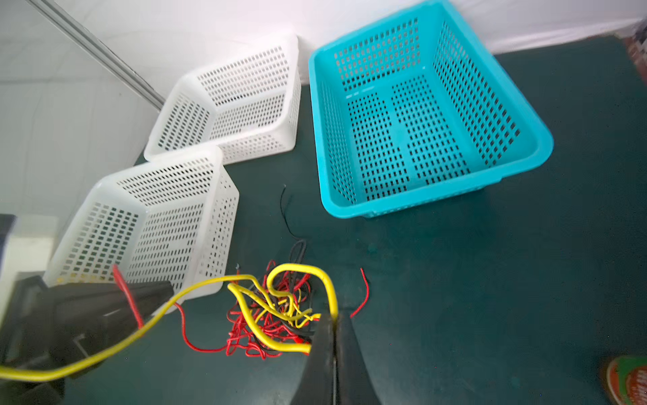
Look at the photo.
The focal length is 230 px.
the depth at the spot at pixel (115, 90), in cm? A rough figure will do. I'd say 67 centimeters.
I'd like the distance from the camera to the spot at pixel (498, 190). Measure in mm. About 332 millimeters from the camera.
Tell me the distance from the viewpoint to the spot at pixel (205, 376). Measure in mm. Estimated at 350 millimeters.
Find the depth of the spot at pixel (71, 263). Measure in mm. That's 434 millimeters.
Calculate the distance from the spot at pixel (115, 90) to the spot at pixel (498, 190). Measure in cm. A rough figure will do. I'd say 99 centimeters.
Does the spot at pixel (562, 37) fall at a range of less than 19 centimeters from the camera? no
